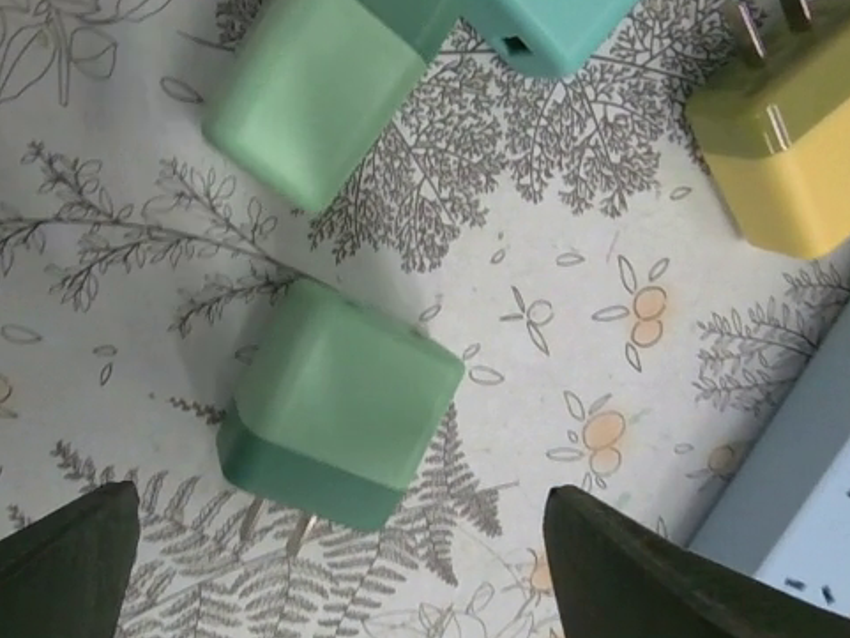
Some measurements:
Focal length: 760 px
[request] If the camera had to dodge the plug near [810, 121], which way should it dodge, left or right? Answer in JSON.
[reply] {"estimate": "left"}
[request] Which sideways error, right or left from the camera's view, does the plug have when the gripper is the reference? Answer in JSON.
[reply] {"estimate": "right"}
